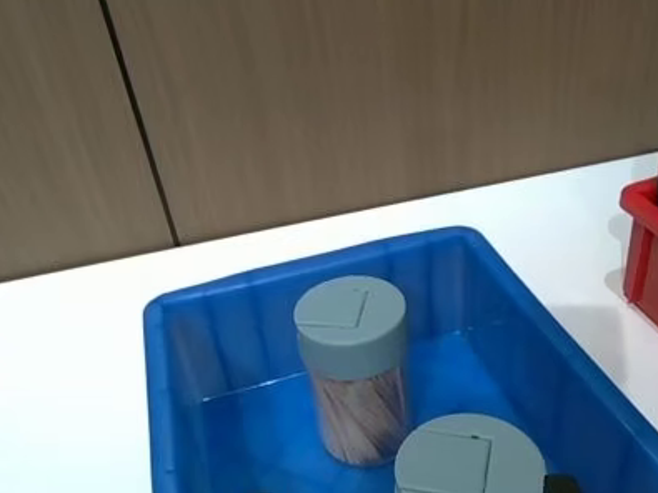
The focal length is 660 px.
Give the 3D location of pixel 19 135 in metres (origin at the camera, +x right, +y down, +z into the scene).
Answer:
(-0.206, -0.073, 0.460)

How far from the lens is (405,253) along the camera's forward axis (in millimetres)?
347

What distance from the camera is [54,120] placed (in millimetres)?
460

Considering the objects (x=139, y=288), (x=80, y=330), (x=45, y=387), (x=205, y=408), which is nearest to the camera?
(x=205, y=408)

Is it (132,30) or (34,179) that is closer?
(132,30)

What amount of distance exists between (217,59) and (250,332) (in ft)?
0.69

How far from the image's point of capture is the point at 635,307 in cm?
39.2

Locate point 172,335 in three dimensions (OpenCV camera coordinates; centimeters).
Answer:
(-7.5, 4.4, 32.3)

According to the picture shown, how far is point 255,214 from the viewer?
1.717ft

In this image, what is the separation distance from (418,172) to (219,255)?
17.2 cm

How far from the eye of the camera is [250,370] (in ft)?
1.17

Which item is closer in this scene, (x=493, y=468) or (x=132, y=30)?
(x=493, y=468)

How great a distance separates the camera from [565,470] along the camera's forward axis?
280 millimetres

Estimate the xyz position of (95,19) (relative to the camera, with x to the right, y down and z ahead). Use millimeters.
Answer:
(-146, -143, 435)

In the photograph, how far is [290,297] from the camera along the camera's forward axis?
1.121 ft

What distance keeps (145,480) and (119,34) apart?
11.08 inches

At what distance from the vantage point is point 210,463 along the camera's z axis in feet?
1.05

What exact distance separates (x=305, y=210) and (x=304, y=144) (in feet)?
0.18

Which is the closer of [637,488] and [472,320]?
[637,488]

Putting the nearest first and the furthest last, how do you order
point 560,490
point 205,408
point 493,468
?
point 560,490, point 493,468, point 205,408

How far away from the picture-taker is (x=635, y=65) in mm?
528

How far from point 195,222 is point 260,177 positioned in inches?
2.41

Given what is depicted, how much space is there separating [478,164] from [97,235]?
0.30 m
